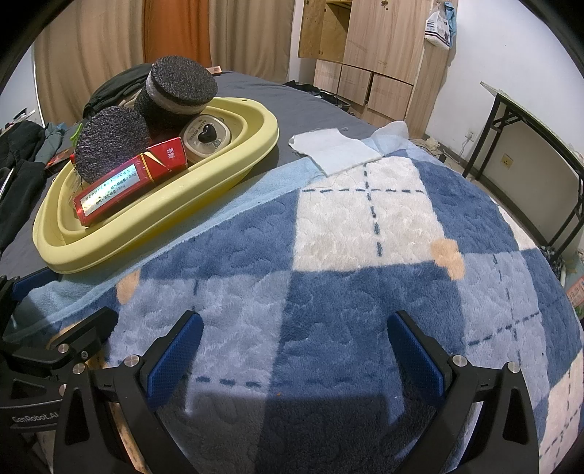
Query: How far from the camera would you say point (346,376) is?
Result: 97 millimetres
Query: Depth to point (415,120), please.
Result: 1435 millimetres
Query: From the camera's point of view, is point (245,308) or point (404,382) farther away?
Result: point (245,308)
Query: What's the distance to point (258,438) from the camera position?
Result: 77 millimetres
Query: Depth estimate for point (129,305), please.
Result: 117 millimetres
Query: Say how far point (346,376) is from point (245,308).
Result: 64 millimetres
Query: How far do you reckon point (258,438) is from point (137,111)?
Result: 263 millimetres
